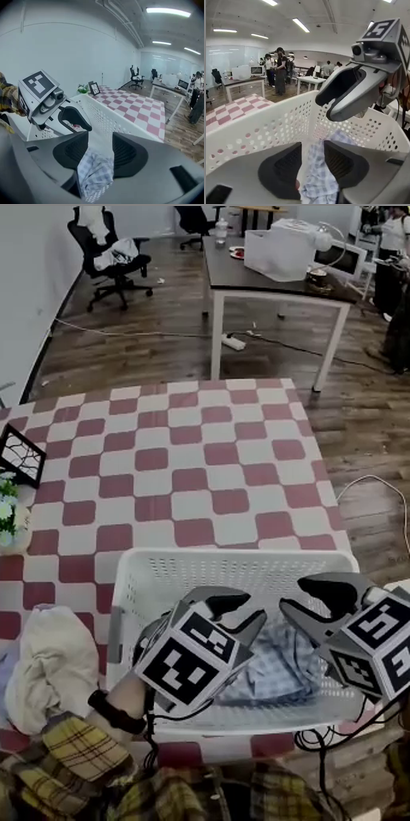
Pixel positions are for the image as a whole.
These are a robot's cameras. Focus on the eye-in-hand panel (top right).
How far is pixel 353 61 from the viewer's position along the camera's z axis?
0.120 meters

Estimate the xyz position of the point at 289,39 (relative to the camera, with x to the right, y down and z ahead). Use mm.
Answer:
(-1234, -4068, 4023)

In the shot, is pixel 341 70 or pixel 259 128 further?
pixel 341 70

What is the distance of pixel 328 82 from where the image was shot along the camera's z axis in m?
0.139

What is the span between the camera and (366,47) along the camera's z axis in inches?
3.39

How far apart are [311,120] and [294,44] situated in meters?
5.467

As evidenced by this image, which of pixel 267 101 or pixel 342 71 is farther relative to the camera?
pixel 267 101

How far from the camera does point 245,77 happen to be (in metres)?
1.203

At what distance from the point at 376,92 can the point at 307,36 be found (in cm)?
538.7

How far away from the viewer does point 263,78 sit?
1399 millimetres

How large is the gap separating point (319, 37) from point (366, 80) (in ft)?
16.911

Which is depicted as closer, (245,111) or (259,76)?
(245,111)

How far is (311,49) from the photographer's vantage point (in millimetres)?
4054

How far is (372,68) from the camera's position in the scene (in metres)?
0.083

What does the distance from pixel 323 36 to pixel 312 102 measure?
5.077 m

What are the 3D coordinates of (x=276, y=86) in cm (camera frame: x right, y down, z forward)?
(-109.7, -56.6, 247.9)

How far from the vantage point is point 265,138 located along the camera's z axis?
0.120 meters
